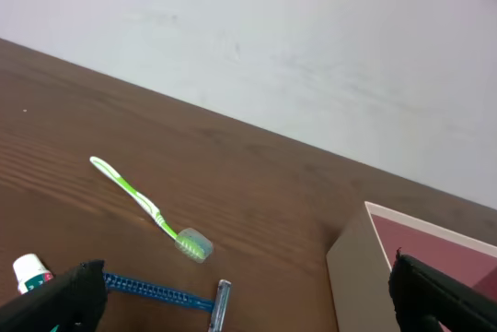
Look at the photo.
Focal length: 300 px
(1) Sweeping a sheet leftward across the whole view, which ends up covered last: the small toothpaste tube near (x=32, y=275) or the green-and-white toothbrush near (x=191, y=243)?
Solution: the small toothpaste tube
(2) Someone behind the camera has a finger on the green-and-white toothbrush near (x=191, y=243). Should I tell them to slide it right or left to reach the small toothpaste tube near (x=32, y=275)?
Solution: left
